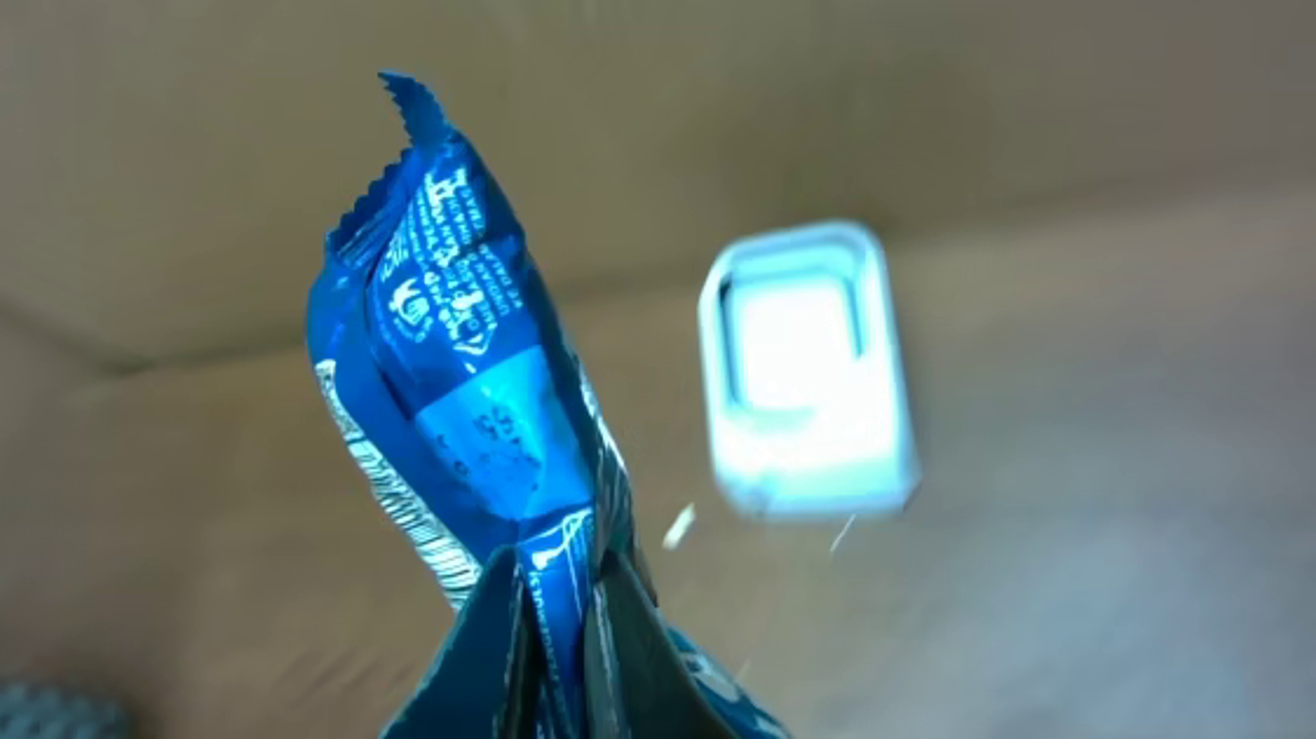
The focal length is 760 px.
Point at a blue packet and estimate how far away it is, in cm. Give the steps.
Location: (449, 364)
Edge pixels: (355, 459), (577, 364)
Size in pixels = sqrt((577 - 355)^2 + (459 - 364)^2) = 241 px
True size: about 3.0 cm
Distance from the camera = focal length * true size / size in pixels = 760 * 3.0 / 241 = 9.5 cm
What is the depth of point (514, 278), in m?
0.087
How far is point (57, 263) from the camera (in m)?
0.627
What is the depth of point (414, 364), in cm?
8.8
